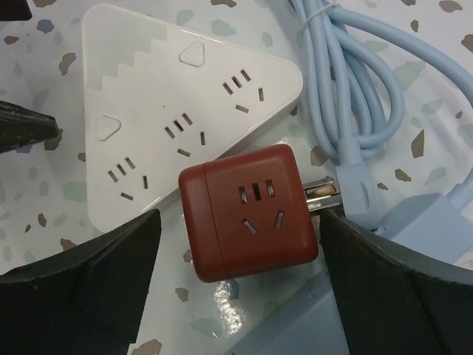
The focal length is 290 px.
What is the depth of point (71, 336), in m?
0.074
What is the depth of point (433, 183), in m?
0.175
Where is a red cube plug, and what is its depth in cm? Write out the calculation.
Pixel: (247, 211)
Edges: (186, 226), (306, 200)
Size in pixels = √((306 − 186)² + (226 − 200)²) = 123 px
Physical size ≈ 5.6 cm
Distance = focal length × physical size ÷ size in pixels = 290 × 5.6 ÷ 123 = 13.2 cm
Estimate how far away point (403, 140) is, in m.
0.181
